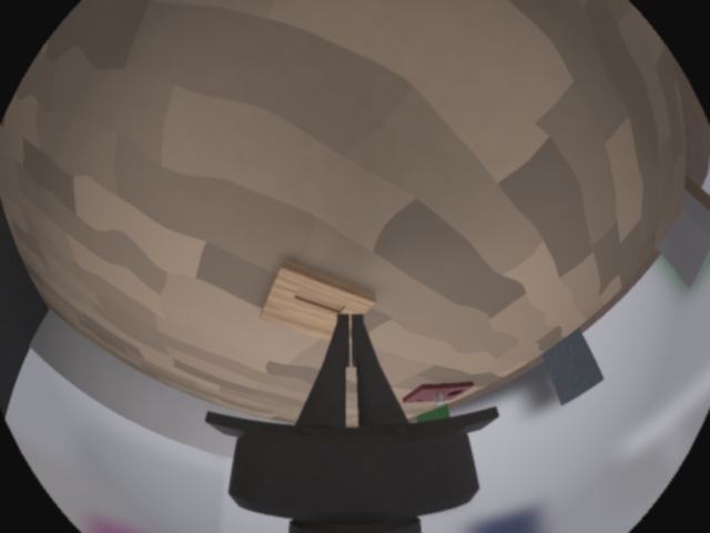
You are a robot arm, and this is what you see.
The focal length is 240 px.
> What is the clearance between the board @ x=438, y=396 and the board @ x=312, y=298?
About 19 cm
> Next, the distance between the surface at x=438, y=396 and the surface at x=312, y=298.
About 29 cm
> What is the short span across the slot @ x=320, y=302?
About 1 cm
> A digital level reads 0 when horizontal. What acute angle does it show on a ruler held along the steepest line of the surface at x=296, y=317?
About 0°
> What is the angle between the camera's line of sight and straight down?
About 41°
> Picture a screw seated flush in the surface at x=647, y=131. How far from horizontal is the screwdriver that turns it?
About 90°
